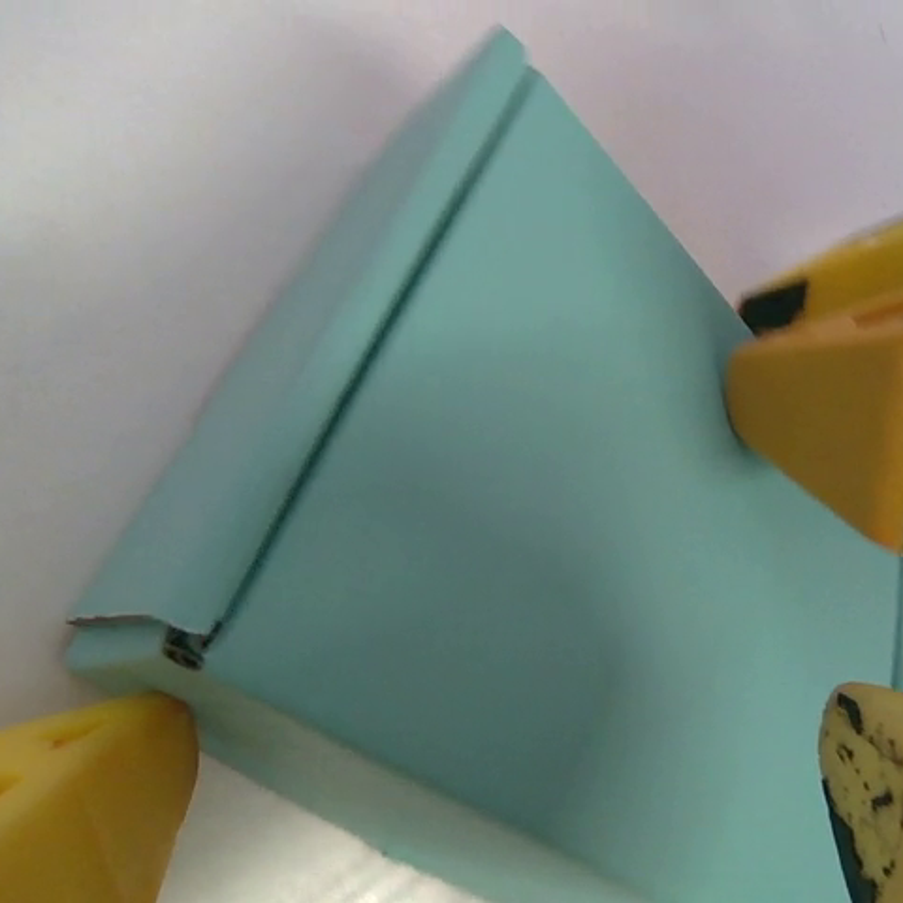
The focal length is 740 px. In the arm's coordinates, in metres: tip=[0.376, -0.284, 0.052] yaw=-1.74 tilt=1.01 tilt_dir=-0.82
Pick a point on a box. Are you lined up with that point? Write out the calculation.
Box: pixel (467, 578)
Going straight down, the gripper lands at: (501, 724)
Gap right in the image ≈ -0.006 m
Gap up in the image ≈ 0.018 m
Image right, in the arm's axes = (cos(yaw), sin(yaw)) = (cos(-1.74), sin(-1.74)) = (-0.168, -0.986)
Image up, in the arm's axes = (-sin(yaw), cos(yaw)) = (0.986, -0.168)
Move = gap right × image right + gap up × image up = -0.006 × (-0.168, -0.986) + 0.018 × (0.986, -0.168) = (0.019, 0.003) m
Target = tip + move = (0.376, -0.284) + (0.019, 0.003) = (0.395, -0.281) m
Length of the move = √(0.019² + 0.003²) = 0.019 m
Lined up (within 0.02 m)? 0.019 < 0.02, so yes
